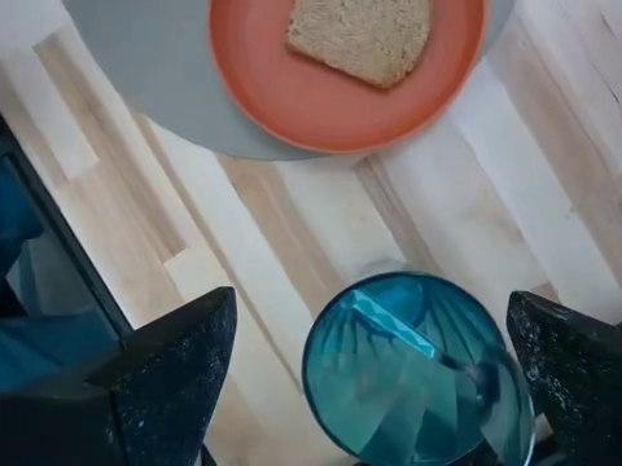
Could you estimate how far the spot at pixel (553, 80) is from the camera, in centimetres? 30.1cm
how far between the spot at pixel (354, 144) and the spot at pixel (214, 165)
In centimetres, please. 12.1cm
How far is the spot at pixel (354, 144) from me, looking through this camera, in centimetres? 30.6cm
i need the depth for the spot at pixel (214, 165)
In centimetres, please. 35.3cm
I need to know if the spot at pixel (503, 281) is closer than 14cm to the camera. no
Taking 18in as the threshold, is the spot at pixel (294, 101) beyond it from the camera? no
